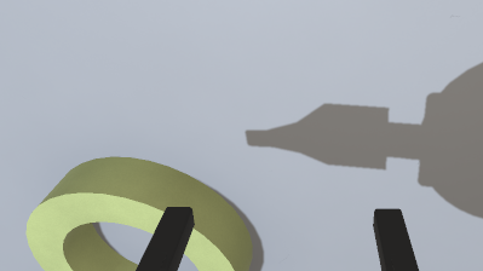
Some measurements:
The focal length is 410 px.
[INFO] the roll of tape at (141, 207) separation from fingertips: 3 inches
